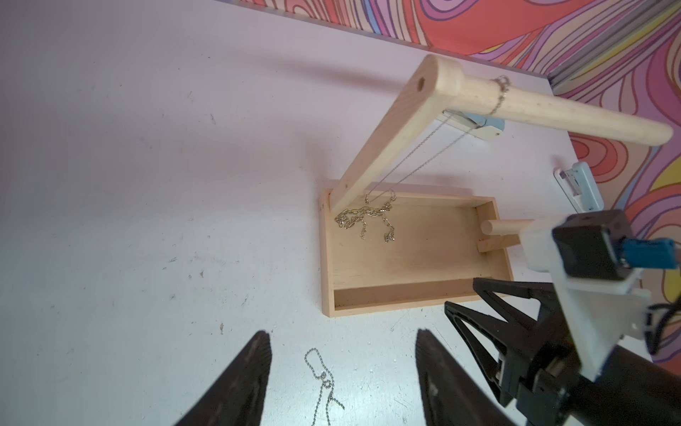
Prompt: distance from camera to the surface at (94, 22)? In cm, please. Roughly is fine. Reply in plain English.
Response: Judging by eye, the surface at (94, 22) is 32 cm from the camera.

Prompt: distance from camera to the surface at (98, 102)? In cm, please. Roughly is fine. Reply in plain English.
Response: Judging by eye, the surface at (98, 102) is 29 cm from the camera.

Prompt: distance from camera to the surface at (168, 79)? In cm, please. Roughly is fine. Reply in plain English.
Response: Judging by eye, the surface at (168, 79) is 33 cm from the camera.

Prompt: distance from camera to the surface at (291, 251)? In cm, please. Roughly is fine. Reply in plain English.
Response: Judging by eye, the surface at (291, 251) is 32 cm from the camera.

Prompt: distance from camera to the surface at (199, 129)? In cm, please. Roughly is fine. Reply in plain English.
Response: Judging by eye, the surface at (199, 129) is 32 cm from the camera.

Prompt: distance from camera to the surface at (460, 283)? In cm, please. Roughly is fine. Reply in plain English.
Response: Judging by eye, the surface at (460, 283) is 38 cm from the camera.

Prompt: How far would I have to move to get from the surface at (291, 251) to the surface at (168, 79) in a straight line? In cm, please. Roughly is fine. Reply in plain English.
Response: The straight-line distance between the surface at (291, 251) and the surface at (168, 79) is 28 cm.

